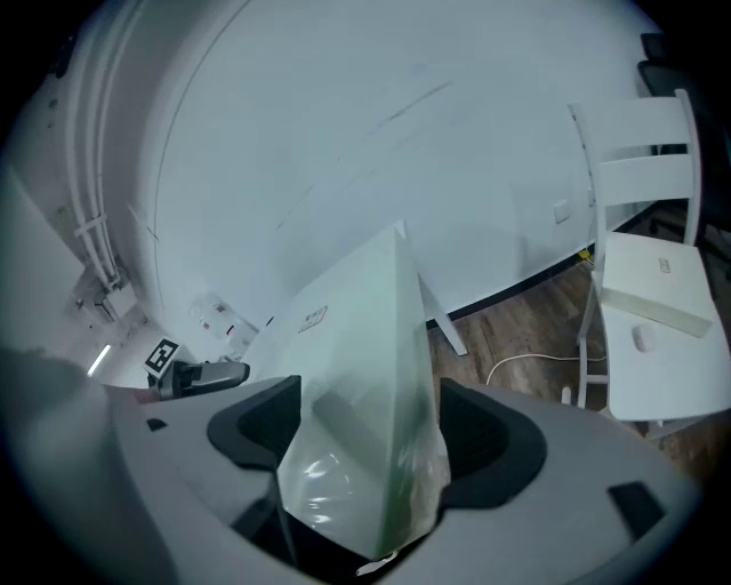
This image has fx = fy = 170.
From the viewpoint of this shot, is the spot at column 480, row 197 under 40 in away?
yes
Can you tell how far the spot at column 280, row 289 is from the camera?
Roughly 43 in from the viewpoint.
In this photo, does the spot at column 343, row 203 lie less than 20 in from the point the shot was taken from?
no
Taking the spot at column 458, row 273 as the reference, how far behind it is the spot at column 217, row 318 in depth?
16 in behind.
